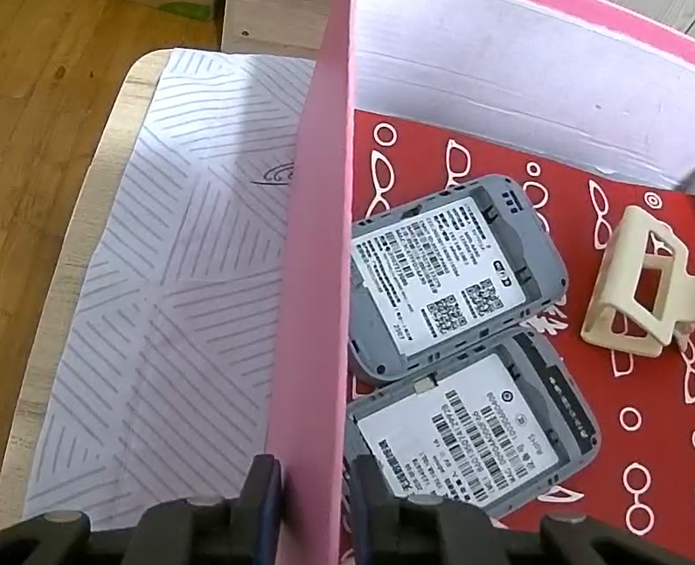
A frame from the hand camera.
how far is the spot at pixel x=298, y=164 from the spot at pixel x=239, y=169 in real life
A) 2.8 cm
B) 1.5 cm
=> A) 2.8 cm
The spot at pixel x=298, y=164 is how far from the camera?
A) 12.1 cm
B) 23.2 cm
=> B) 23.2 cm
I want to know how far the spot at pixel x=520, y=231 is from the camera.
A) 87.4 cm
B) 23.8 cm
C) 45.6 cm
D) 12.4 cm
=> B) 23.8 cm
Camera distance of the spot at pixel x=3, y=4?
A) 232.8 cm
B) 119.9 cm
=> B) 119.9 cm
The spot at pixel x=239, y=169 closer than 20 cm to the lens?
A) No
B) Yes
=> A) No
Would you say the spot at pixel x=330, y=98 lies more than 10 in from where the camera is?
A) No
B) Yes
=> A) No
